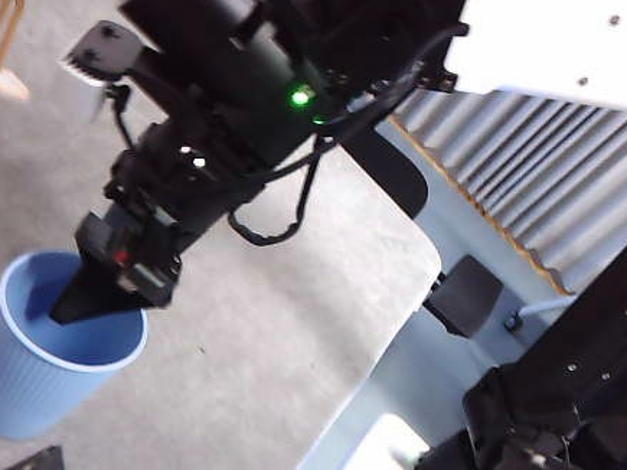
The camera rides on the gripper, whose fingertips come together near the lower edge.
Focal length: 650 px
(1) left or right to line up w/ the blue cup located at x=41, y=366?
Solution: Left
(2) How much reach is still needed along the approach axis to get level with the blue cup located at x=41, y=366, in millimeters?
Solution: Roughly 204 millimeters
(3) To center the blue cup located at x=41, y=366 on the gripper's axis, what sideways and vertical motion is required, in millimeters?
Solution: 129 millimeters to the left, 67 millimeters down
